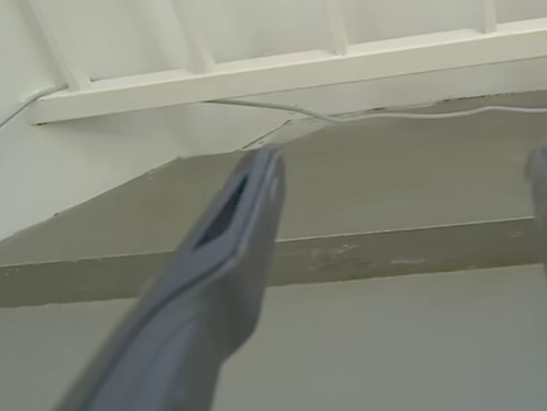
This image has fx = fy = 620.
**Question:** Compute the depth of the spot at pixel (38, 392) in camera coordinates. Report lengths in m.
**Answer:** 0.832 meters

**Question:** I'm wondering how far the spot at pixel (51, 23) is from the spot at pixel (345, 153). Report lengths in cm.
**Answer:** 45.1 centimeters

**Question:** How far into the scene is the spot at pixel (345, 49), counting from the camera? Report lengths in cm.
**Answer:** 78.1 centimeters

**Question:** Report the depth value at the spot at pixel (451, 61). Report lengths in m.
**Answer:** 0.742 meters

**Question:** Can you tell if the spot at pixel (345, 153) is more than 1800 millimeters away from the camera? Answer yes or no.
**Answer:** No

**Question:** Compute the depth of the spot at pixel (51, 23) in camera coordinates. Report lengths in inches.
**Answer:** 34.6 inches

